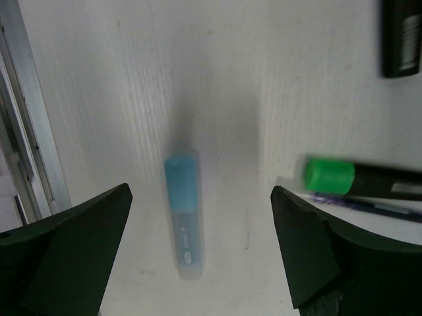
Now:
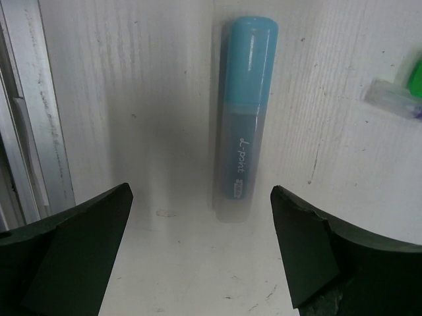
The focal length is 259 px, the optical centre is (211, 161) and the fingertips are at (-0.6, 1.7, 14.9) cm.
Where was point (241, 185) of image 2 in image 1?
[189, 255]
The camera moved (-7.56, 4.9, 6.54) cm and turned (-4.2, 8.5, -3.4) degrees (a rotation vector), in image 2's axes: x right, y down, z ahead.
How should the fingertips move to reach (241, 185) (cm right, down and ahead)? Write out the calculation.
Match in image 1: (189, 255)
Lens distortion: small
Without the rotation = (189, 255) rotated by (4.2, -8.5, 3.4) degrees = (145, 233)
Shift in x = 145 - 241 = -96 px
Pixels from centre = 145 - 211 = -66 px
Depth = (focal length * move right - pixels from centre * move ahead) / shift = (259 * (-7.56) - (-66) * 6.54) / (-96) = (-1958.04 - (-431.64)) / (-96) = -1526.4 / (-96) = 15.9 cm
Right of the camera = (x - centre x) * depth / focal length = (241 - 211) * 15.9 / 259 = 1.8 cm
Down from the camera = (y - centre y) * depth / focal length = (185 - 161) * 15.9 / 259 = 1.5 cm
Offset = (right, down, depth) - fingertips = (1.8, 1.5, 15.9) - (-0.6, 1.7, 14.9) = (2.4, -0.2, 1.0) cm
Between the fingers? maybe
